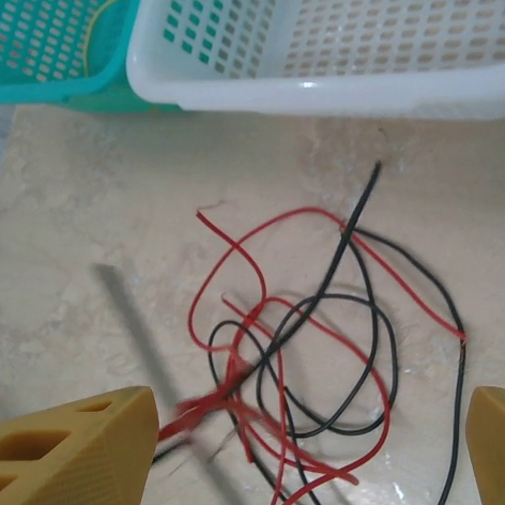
Input: what in-plane offset gets the end effector aligned with the white basket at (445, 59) in the wrist cam view
In m, please.
Output: 0.09 right and 0.06 up
Input: Question for the scene: gripper goes 0.32 meters ahead in its facing direction — is the white basket still beyond it? (yes/no)
Output: no
